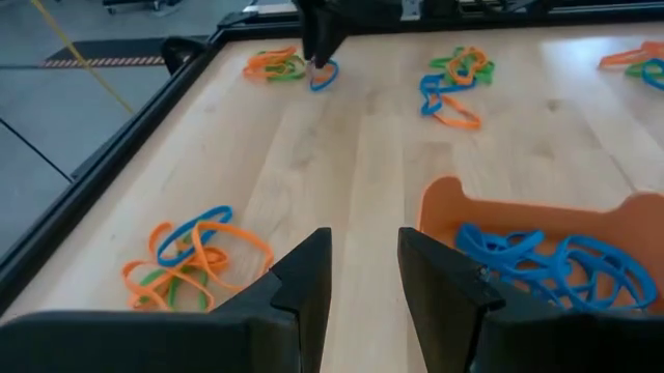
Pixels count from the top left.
Along the tool axis, the orange basket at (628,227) sits beyond the tool tip by 9.8 centimeters.
